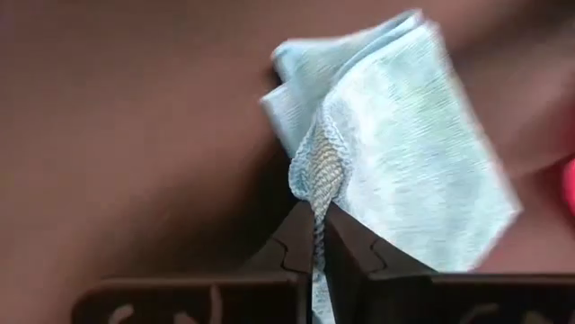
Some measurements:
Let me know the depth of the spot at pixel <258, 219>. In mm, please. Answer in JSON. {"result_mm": 152}
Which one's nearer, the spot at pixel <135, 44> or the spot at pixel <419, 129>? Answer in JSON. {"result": "spot at pixel <135, 44>"}
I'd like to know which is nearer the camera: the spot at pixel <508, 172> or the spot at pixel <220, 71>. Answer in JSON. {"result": "spot at pixel <220, 71>"}
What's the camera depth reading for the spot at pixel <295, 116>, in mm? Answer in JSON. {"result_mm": 160}
